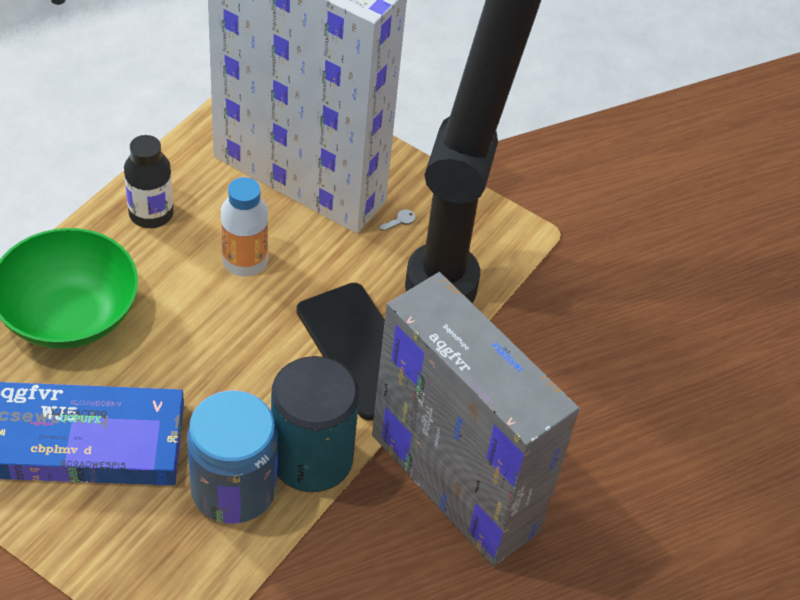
Roughly how far is the bottle at (148, 183) from the can at (315, 422) in the actual scene? Give it in cm. Number only.
34
Depth check: which is nearer the camera, the box at (470, 417) or the bottle at (148, 183)?
box
From this vantage point, how far off is the can at (315, 422)? Give it in cm. Number only.
118
what depth is the spot at (96, 409) at
Give it in cm. Number only.
127
Less than 700 centimetres from the camera: is that where the spot at (447, 2) is?
yes
Does the spot at (295, 262) or the spot at (422, 403) sit farther from the camera?
spot at (295, 262)
